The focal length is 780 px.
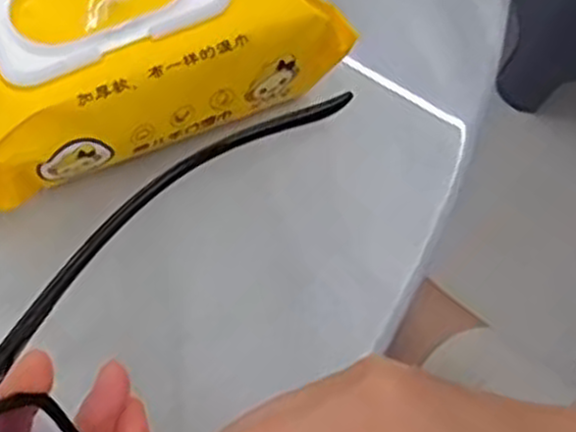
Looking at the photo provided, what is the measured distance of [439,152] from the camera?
36.8cm

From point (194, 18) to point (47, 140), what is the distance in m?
0.07

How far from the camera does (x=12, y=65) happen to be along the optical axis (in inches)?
11.35

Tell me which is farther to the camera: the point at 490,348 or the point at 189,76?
the point at 490,348

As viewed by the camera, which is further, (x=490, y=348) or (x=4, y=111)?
(x=490, y=348)

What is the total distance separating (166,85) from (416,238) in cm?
13.1

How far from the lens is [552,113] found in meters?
1.43

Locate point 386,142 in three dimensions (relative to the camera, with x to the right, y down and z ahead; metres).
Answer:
(0.044, -0.035, 0.366)

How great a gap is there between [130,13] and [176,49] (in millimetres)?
23

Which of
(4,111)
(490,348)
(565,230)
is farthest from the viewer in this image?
(565,230)

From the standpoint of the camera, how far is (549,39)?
1.31 meters

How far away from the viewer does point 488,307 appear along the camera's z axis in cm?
167.8

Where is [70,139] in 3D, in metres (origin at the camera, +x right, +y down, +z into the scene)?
(-0.085, -0.030, 0.294)

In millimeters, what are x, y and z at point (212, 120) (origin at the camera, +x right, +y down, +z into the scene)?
(-33, -42, 334)

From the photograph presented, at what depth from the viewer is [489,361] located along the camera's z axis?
599 millimetres

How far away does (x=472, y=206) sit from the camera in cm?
159.0

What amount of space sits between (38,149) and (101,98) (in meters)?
0.03

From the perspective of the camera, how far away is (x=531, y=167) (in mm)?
1509

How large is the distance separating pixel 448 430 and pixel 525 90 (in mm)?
1272

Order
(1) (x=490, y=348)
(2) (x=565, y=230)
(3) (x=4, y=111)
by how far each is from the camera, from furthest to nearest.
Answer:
(2) (x=565, y=230) → (1) (x=490, y=348) → (3) (x=4, y=111)

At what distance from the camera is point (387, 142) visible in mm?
366

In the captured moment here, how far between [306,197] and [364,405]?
0.507ft
